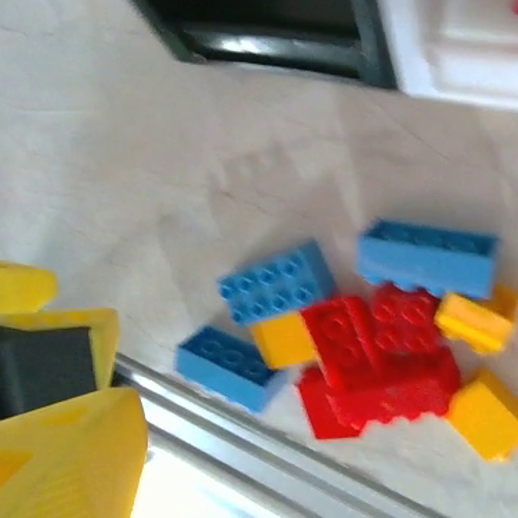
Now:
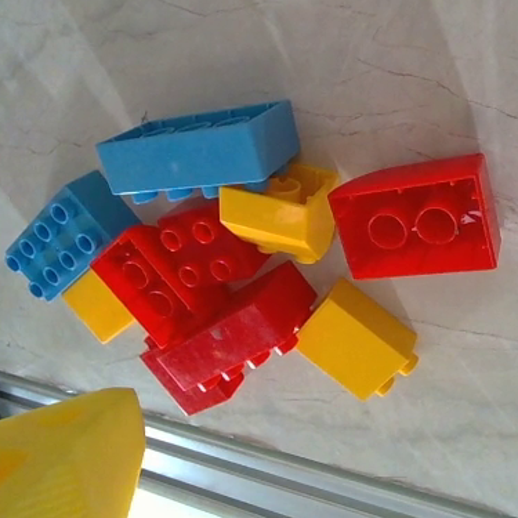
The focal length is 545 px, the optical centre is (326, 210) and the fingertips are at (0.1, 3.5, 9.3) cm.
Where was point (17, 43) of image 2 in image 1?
[285, 133]
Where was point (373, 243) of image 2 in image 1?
out of view
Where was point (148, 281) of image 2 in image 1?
[344, 335]
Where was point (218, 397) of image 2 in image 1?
[351, 432]
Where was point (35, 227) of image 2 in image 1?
[259, 271]
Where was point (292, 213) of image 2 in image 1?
[500, 323]
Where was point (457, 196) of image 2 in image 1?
out of view
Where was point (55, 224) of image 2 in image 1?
[279, 274]
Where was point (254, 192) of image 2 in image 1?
[474, 302]
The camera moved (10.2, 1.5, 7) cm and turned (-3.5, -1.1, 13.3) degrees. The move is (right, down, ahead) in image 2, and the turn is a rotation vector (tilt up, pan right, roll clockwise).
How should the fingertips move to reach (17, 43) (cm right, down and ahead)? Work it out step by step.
Same point in image 1: (285, 133)
Lens distortion: small
Without the rotation = (285, 133) rotated by (3.5, 1.1, -13.3) degrees = (274, 110)
Shift in x = 274 - 17 = 257 px
Pixels from centre = 274 - 326 = -52 px
Depth = (focal length * move right - pixels from centre * move ahead) / shift = (545 * 10.2 - (-52) * 7) / 257 = (5559 - (-364)) / 257 = 5923 / 257 = 23.0 cm
Right of the camera ~ -13.2 cm
Down from the camera ~ -7.1 cm
From the fingertips = (right, down, depth) - fingertips = (-13.2, -7.1, 23.0) - (0.1, 3.5, 9.3) = (-13.3, -10.6, 13.7) cm
Would closing now pinch that exact spot? no
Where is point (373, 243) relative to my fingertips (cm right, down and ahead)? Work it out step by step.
Same point in image 1: out of view, so can't triangulate
Estimated depth ~ 17.7 cm
Right of the camera = (x - centre x) * depth / focal length = (373 - 326) * 17.7 / 545 = 1.5 cm
Down from the camera = (y - centre y) * depth / focal length = (243 - 210) * 17.7 / 545 = 1.1 cm
From the fingertips = (right, down, depth) - fingertips = (1.5, 1.1, 17.7) - (0.1, 3.5, 9.3) = (1.4, -2.4, 8.4) cm
Would closing now pinch that exact spot? no
